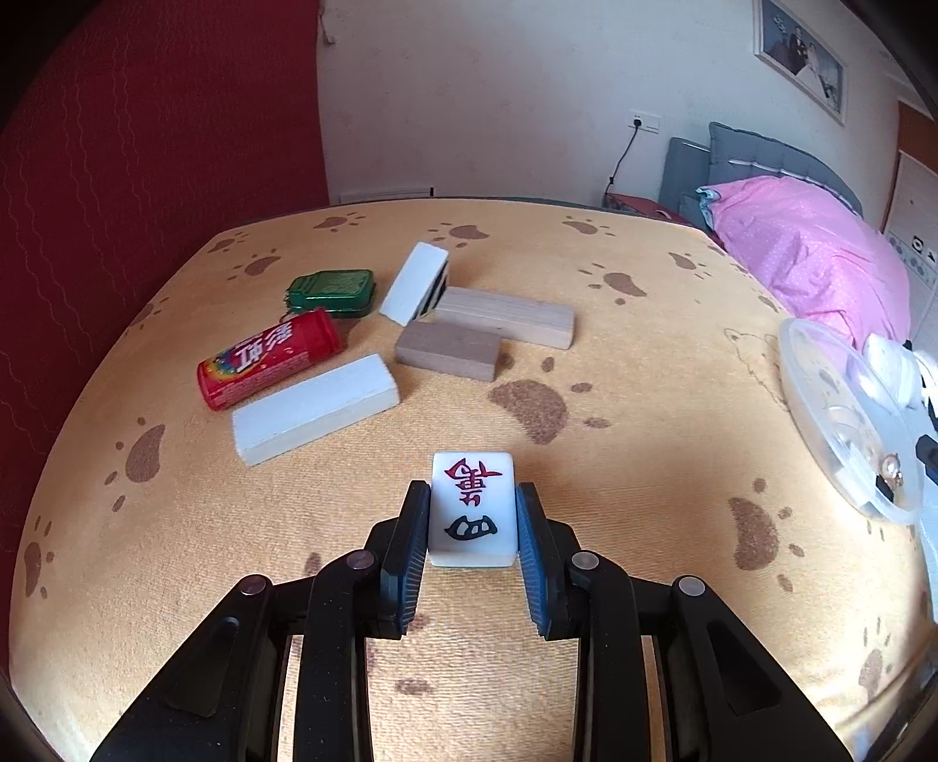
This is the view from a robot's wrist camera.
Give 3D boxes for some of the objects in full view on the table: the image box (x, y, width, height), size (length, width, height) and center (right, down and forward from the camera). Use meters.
- white rectangular block: [232, 354, 167, 111], [0.088, 0.030, 0.015], [-0.081, 0.016, 0.174] m

